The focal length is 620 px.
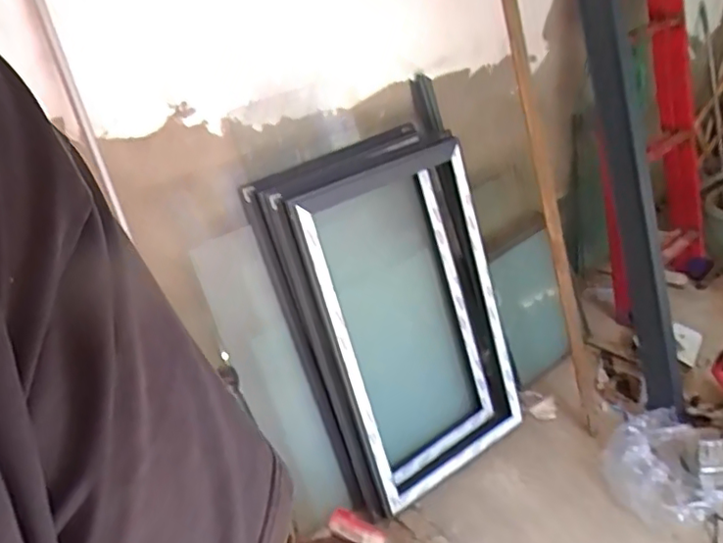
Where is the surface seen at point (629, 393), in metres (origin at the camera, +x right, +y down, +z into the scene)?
(0.831, 0.378, 1.919)

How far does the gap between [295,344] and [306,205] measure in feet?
1.21

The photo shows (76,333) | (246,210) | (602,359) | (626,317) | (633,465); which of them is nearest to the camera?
(76,333)

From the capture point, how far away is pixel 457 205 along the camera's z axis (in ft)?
5.50

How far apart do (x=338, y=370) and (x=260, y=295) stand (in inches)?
10.68

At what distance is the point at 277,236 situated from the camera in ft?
4.86

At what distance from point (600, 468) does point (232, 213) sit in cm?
120.3

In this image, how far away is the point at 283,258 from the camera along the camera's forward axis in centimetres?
149.2

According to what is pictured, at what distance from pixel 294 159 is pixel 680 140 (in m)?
1.41

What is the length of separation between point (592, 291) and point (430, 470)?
3.329ft

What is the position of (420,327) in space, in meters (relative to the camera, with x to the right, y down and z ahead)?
(0.170, 0.162, 1.774)

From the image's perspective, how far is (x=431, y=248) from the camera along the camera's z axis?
5.608 ft

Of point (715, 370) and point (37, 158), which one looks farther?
point (715, 370)

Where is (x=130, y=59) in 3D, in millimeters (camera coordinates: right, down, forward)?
(-624, -574, 1674)

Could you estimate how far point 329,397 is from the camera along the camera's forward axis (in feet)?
5.21

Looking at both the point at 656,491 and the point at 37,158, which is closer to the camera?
the point at 37,158

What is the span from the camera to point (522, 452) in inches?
73.62

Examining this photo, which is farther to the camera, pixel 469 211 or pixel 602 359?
pixel 602 359

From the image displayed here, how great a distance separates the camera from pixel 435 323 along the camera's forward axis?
179.1cm

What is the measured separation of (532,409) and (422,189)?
0.82m

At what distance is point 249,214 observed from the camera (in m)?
1.49

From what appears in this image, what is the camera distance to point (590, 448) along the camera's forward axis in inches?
69.79

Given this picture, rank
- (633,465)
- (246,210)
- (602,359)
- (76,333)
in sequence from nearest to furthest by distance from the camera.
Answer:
(76,333), (246,210), (633,465), (602,359)
